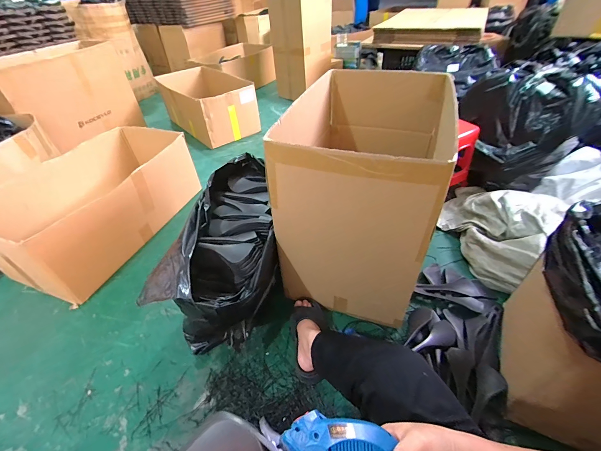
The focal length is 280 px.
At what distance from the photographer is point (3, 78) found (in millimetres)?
1384

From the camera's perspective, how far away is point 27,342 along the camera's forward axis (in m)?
0.959

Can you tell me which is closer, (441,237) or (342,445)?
(342,445)

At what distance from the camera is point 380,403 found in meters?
0.461

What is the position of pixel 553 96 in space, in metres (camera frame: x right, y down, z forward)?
(1.056, -0.539, 1.184)

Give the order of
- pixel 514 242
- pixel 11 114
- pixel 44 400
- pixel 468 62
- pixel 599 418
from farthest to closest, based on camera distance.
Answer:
pixel 468 62 → pixel 11 114 → pixel 514 242 → pixel 44 400 → pixel 599 418

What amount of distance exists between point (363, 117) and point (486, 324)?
0.909 meters

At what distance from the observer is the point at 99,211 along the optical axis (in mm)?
1050

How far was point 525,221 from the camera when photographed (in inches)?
40.32

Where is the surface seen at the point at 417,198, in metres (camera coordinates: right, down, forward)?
(0.248, -0.057, 0.604)

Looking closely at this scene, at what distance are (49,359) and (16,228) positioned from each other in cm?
56.5

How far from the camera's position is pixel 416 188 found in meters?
0.586

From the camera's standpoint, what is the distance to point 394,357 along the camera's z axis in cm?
49.1

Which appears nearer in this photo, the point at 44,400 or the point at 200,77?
the point at 44,400

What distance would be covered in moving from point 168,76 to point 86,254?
1754mm

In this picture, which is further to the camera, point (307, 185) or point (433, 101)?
point (433, 101)

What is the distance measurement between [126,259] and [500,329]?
136.6 centimetres

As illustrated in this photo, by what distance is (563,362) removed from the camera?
533mm

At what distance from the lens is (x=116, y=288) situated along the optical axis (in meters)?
1.086

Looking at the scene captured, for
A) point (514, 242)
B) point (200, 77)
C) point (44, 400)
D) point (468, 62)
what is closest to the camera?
point (44, 400)

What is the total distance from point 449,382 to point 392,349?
0.411m

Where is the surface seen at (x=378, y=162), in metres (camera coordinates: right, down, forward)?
(0.155, -0.124, 0.563)

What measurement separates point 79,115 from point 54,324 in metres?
1.322
